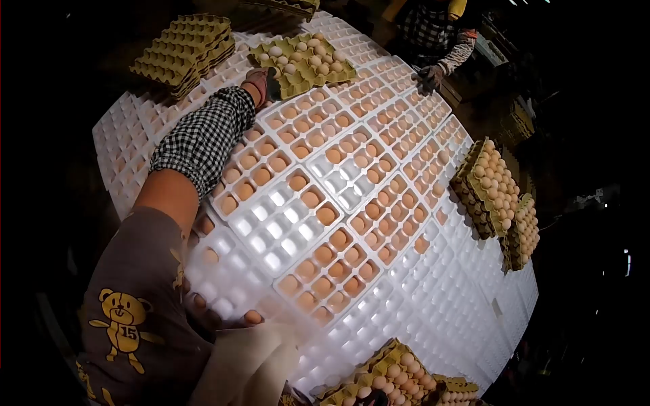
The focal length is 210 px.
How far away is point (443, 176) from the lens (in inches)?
25.00

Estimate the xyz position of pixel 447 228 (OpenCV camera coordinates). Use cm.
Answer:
(42.6, 8.7, 60.2)

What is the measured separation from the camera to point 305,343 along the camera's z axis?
1.448ft

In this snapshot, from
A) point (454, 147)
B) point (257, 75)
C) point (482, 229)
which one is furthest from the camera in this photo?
point (454, 147)

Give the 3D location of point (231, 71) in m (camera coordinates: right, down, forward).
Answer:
(-0.299, -0.440, 0.546)

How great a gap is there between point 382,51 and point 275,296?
1.028m

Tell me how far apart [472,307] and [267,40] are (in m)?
1.306

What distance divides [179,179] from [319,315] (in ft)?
1.539

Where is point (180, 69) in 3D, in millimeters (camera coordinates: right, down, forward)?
(-410, -393, 409)

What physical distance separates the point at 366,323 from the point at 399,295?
119mm

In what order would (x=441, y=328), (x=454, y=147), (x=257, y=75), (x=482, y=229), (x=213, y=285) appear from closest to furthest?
(x=257, y=75) → (x=213, y=285) → (x=441, y=328) → (x=482, y=229) → (x=454, y=147)

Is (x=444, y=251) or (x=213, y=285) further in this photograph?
(x=444, y=251)

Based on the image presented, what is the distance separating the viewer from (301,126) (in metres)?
0.578

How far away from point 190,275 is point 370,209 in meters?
0.510

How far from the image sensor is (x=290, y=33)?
0.640 m

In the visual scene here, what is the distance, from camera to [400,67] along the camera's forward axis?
0.704 meters

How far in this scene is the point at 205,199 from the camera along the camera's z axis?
484mm

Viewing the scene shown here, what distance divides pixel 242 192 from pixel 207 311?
32.8 centimetres

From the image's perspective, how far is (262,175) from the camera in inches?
21.11

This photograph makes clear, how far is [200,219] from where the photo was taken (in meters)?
0.459

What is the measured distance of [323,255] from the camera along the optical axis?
1.710 feet

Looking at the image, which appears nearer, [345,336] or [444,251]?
[345,336]
